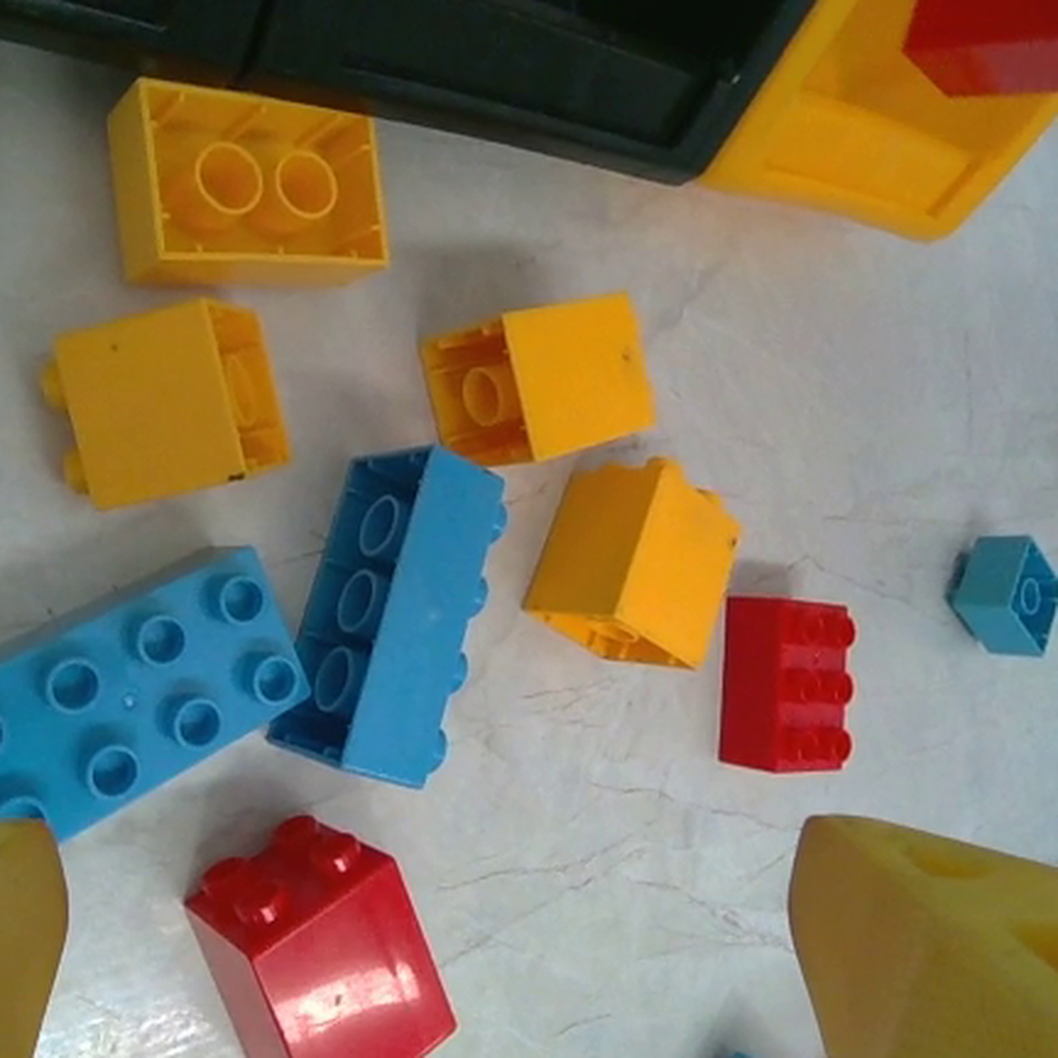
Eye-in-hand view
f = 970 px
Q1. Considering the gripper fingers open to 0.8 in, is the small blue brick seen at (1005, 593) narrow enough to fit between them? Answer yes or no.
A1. no

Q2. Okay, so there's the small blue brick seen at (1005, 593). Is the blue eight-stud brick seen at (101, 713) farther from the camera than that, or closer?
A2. closer

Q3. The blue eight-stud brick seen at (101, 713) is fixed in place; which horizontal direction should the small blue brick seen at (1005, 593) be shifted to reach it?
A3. left

